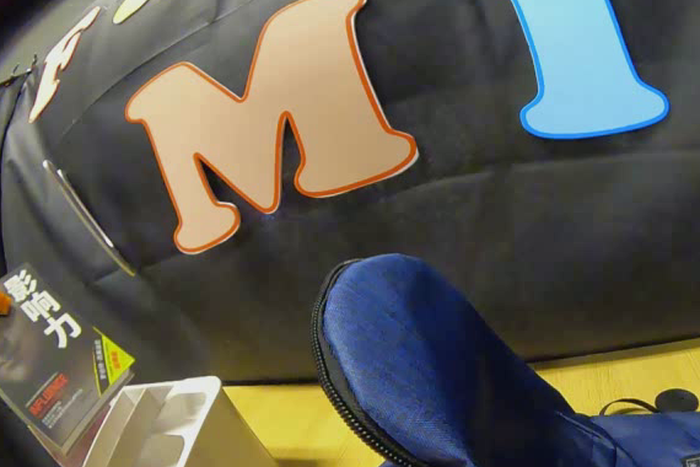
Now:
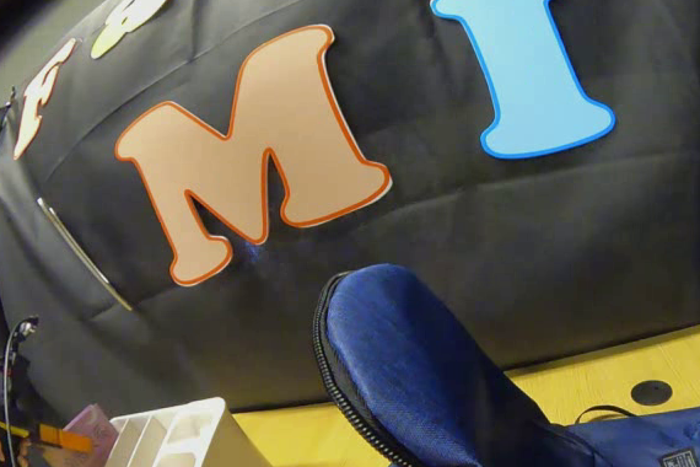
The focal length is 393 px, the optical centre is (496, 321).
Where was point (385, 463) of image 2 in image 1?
[380, 458]
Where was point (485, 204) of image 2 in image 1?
[519, 186]
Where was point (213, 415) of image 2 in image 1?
[207, 395]
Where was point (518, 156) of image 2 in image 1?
[560, 137]
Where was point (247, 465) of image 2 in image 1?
[239, 449]
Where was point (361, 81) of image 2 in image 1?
[392, 46]
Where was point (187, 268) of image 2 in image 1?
[191, 235]
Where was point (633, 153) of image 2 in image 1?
[683, 145]
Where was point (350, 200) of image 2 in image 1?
[371, 171]
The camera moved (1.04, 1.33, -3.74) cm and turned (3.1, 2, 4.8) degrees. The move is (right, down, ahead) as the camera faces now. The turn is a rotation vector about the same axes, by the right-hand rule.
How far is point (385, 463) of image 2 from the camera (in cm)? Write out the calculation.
Match in image 1: (380, 458)
Lens distortion: too large to triangulate
Estimated depth ≈ 48.9 cm
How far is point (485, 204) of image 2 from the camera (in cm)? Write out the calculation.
Match in image 1: (519, 186)
Lens distortion: too large to triangulate
Estimated depth ≈ 44.1 cm
